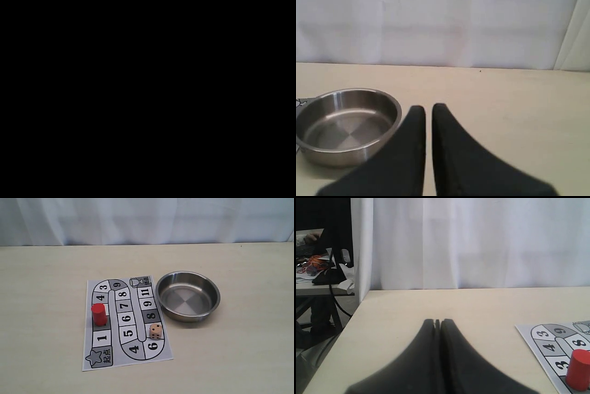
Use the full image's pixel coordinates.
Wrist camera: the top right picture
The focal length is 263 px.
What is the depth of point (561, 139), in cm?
46.8
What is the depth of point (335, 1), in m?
0.657
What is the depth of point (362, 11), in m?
0.667
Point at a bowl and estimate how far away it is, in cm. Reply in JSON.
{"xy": [344, 153], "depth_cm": 36.7}
